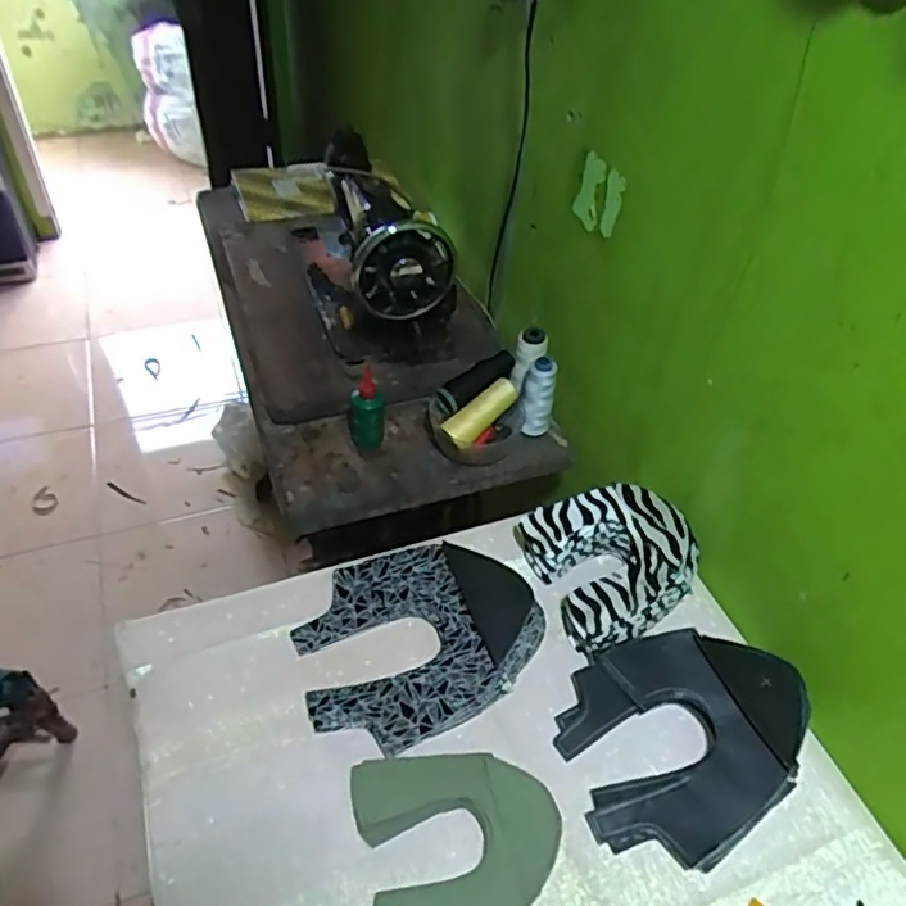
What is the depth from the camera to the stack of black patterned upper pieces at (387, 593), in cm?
71.7
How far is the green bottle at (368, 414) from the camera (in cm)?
93.0
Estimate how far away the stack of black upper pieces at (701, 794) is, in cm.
66.8
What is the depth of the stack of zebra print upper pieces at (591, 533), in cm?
78.9
